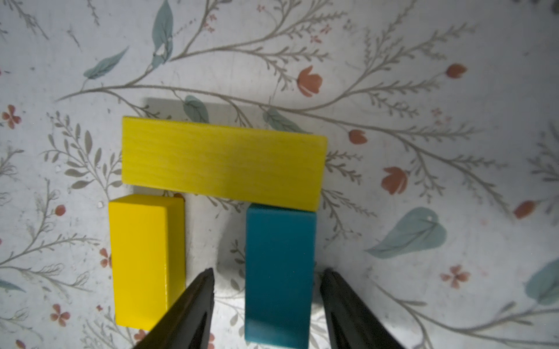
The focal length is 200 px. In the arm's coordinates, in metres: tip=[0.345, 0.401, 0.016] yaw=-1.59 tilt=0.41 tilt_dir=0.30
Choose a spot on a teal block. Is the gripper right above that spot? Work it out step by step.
Teal block: pixel (279, 272)
Going straight down, the gripper lands at: (272, 282)
Offset right in the picture ≈ 0.005 m
Offset up in the picture ≈ 0.010 m
Picture right, in the arm's axes = (cos(yaw), sin(yaw)) = (cos(-1.59), sin(-1.59)) = (-0.019, -1.000)
Picture up, in the arm's axes = (-sin(yaw), cos(yaw)) = (1.000, -0.019)
Move = offset right * picture right + offset up * picture up = 0.005 * (-0.019, -1.000) + 0.010 * (1.000, -0.019) = (0.010, -0.005) m
New position = tip + move = (0.345, 0.401) + (0.010, -0.005) = (0.355, 0.396) m
Distance to move = sqrt(0.010^2 + (-0.005)^2) = 0.011 m
Lined up (within 0.02 m)? 0.011 < 0.02, so yes
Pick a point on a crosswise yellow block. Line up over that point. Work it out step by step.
Crosswise yellow block: pixel (224, 159)
Going straight down, the gripper lands at: (272, 282)
Offset right in the picture ≈ -0.019 m
Offset up in the picture ≈ 0.056 m
Picture right, in the arm's axes = (cos(yaw), sin(yaw)) = (cos(-1.59), sin(-1.59)) = (-0.019, -1.000)
Picture up, in the arm's axes = (-sin(yaw), cos(yaw)) = (1.000, -0.019)
Move = offset right * picture right + offset up * picture up = -0.019 * (-0.019, -1.000) + 0.056 * (1.000, -0.019) = (0.056, 0.018) m
New position = tip + move = (0.345, 0.401) + (0.056, 0.018) = (0.401, 0.419) m
Distance to move = sqrt(0.056^2 + 0.018^2) = 0.059 m
Lined up already (within 0.02 m)? 0.059 >= 0.02, so no
